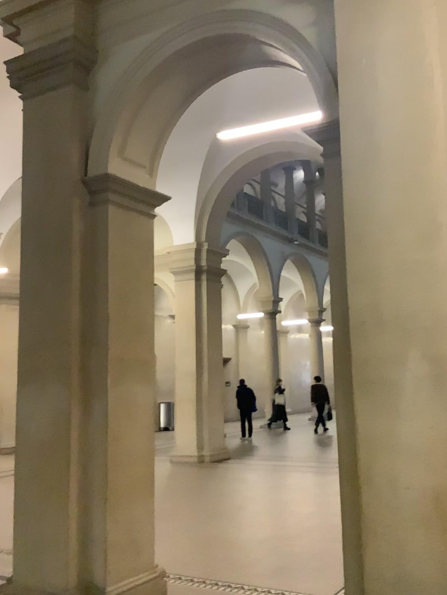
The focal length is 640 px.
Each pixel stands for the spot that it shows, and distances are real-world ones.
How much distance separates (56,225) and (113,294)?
0.68 m

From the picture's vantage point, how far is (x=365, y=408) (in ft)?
11.5

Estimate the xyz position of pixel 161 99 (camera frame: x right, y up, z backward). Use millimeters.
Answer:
(-477, 1531, -4944)

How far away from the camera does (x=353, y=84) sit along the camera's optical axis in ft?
11.9

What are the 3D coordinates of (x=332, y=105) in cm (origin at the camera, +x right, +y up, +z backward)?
(64, 112, -370)

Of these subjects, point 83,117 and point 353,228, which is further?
point 83,117

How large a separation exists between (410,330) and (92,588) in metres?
2.80

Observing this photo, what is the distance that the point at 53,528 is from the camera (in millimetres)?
4522

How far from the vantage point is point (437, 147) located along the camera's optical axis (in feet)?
11.4

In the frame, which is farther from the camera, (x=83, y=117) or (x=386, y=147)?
(x=83, y=117)

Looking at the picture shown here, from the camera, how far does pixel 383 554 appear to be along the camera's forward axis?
3.31 m

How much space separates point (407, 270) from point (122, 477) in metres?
2.59

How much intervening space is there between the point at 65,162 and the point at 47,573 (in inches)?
116

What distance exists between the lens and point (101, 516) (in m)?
4.56

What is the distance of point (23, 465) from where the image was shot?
15.6 feet

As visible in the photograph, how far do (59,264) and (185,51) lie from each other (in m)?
1.81

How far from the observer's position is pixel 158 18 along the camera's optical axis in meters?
4.76

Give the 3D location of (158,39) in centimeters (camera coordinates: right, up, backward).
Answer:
(-47, 187, -462)

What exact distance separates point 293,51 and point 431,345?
2117 mm

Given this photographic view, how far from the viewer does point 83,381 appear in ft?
15.4
